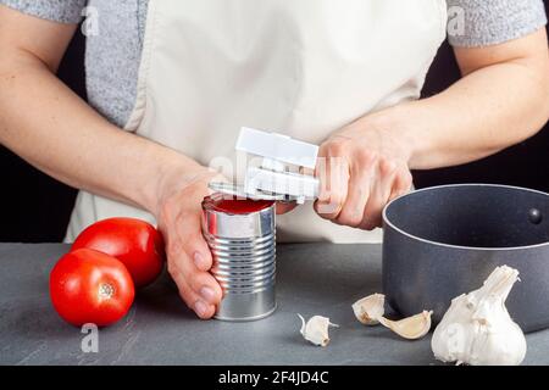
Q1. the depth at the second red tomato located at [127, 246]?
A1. 157cm

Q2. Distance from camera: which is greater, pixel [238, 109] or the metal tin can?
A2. Pixel [238, 109]

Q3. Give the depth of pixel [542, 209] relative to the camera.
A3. 155cm

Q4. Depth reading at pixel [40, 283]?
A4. 163cm

